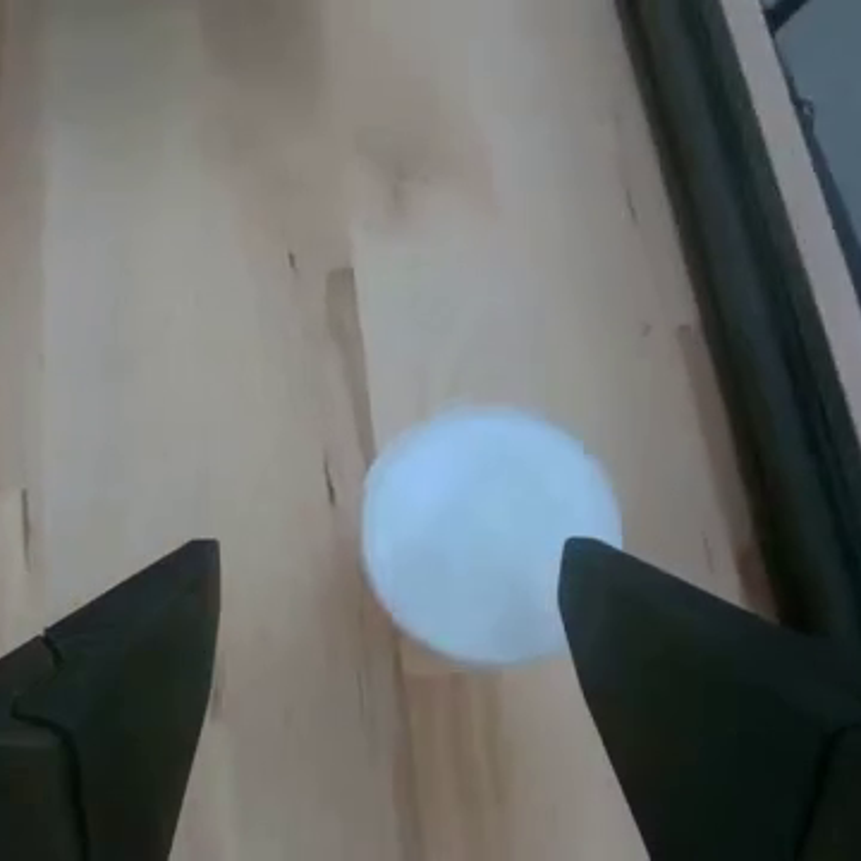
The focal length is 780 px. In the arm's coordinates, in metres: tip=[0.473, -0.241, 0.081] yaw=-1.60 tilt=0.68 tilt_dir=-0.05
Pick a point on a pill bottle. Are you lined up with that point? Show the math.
Pill bottle: at (489, 532)
Where the gripper would land if it went straight down: (380, 589)
Error right in the picture ≈ 0.018 m
Error up in the picture ≈ 0.010 m
Picture right, in the arm's axes = (cos(yaw), sin(yaw)) = (cos(-1.60), sin(-1.60)) = (-0.029, -1.000)
Picture up, in the arm's axes = (-sin(yaw), cos(yaw)) = (1.000, -0.029)
Move = error right × picture right + error up × picture up = 0.018 × (-0.029, -1.000) + 0.010 × (1.000, -0.029) = (0.009, -0.018) m
Goal = tip + move = (0.473, -0.241) + (0.009, -0.018) = (0.482, -0.259) m
Distance to move = √(0.009² + (-0.018)²) = 0.02012 m
Lined up (within 0.02 m)? 0.02012 ≥ 0.02, so no
